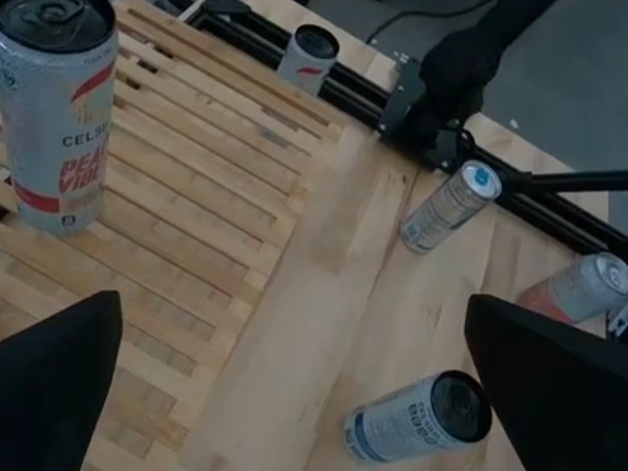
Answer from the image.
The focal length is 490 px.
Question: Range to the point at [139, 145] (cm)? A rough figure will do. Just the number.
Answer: 38

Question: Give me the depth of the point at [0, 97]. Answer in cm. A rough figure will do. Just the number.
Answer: 23

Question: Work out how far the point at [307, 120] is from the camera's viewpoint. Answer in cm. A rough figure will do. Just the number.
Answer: 47

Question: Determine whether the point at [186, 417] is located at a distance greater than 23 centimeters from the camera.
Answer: Yep

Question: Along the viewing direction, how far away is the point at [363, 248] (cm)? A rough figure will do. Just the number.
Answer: 64

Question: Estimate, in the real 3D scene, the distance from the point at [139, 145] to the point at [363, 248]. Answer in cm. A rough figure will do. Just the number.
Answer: 34

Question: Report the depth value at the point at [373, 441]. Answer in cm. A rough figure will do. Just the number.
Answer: 45

